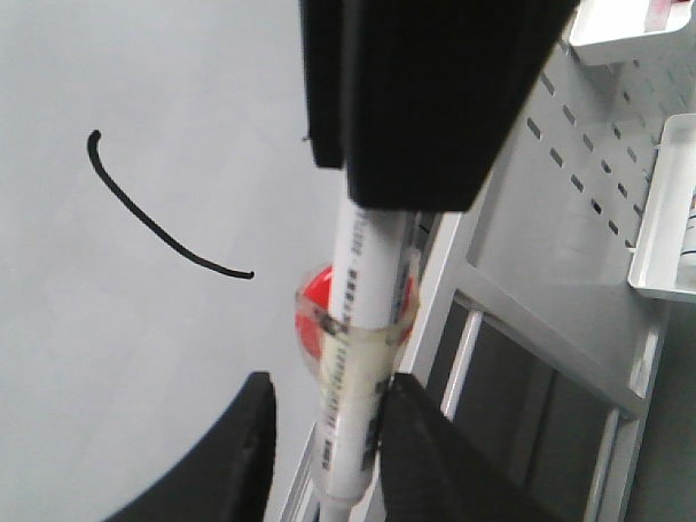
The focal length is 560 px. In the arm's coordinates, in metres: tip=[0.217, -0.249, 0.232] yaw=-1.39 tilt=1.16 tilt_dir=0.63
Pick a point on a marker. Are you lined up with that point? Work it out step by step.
Marker: at (358, 298)
Going straight down, the gripper lands at: (330, 414)
Gap right in the image ≈ 0.021 m
Gap up in the image ≈ 0.013 m
Image right, in the arm's axes = (cos(yaw), sin(yaw)) = (cos(-1.39), sin(-1.39)) = (0.180, -0.984)
Image up, in the arm's axes = (-sin(yaw), cos(yaw)) = (0.984, 0.180)
Move = gap right × image right + gap up × image up = 0.021 × (0.180, -0.984) + 0.013 × (0.984, 0.180) = (0.017, -0.018) m
New position = tip + move = (0.217, -0.249) + (0.017, -0.018) = (0.234, -0.267) m
Length of the move = √(0.017² + (-0.018)²) = 0.025 m
Lined up (within 0.02 m)? 0.025 ≥ 0.02, so no
